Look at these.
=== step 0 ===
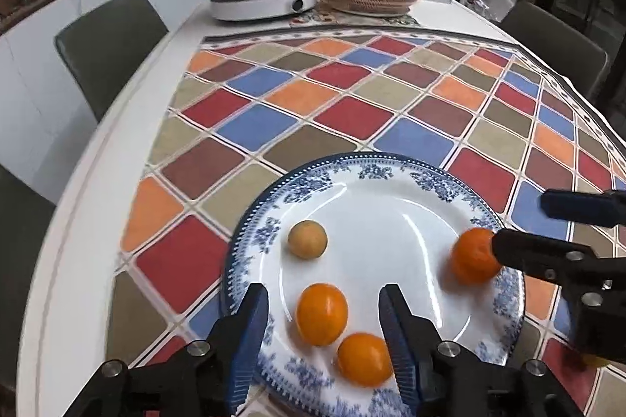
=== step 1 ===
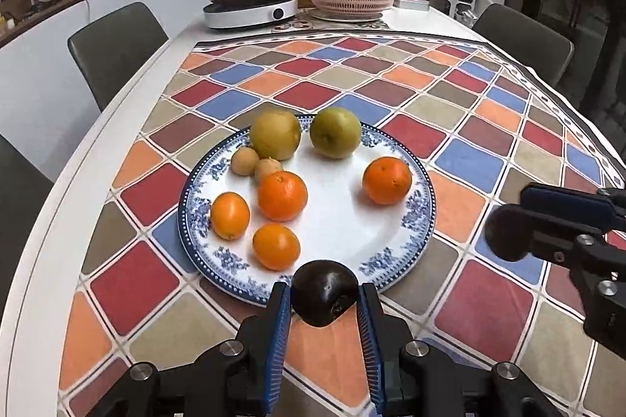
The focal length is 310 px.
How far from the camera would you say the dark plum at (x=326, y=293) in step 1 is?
about 11.6 centimeters
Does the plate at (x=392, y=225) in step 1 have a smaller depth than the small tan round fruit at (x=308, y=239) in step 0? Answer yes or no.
no
